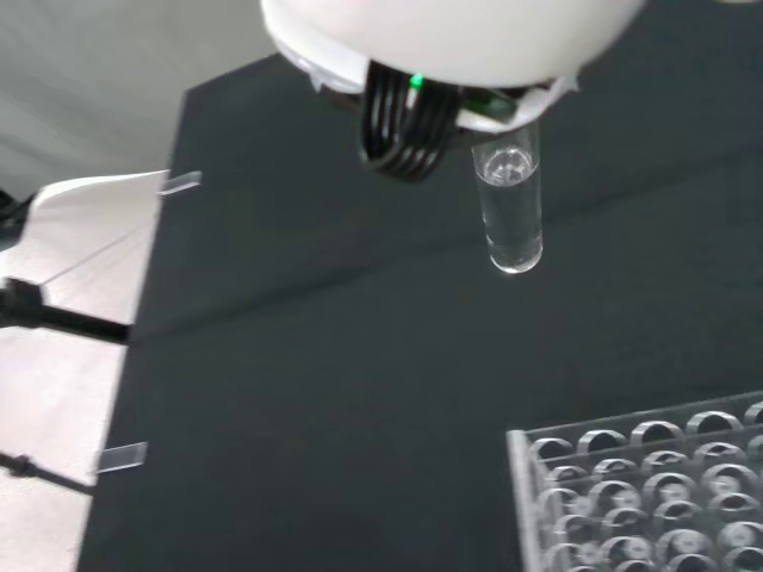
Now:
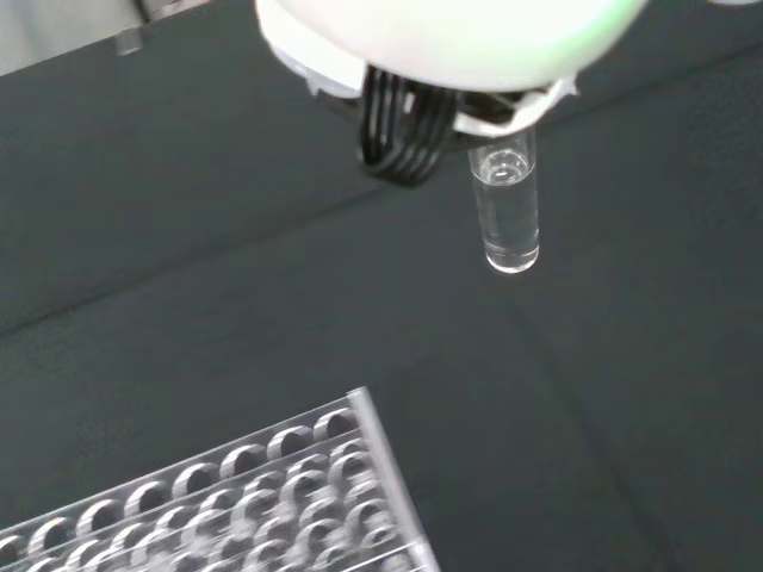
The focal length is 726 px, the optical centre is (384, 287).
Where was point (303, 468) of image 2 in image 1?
out of view
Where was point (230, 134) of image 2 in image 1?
out of view
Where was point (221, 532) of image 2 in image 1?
out of view
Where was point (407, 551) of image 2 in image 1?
out of view
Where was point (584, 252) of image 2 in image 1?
out of view
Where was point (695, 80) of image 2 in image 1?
out of view
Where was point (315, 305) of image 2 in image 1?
out of view
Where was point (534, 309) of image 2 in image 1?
out of view
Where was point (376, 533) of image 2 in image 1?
out of view
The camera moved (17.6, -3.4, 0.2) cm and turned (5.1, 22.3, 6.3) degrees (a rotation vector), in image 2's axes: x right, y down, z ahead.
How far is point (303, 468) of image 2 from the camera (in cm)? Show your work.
In image 1: out of view, so can't triangulate
Depth by eye ≈ 41.4 cm
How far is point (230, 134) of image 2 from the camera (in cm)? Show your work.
In image 1: out of view, so can't triangulate
Depth by eye ≈ 60.8 cm
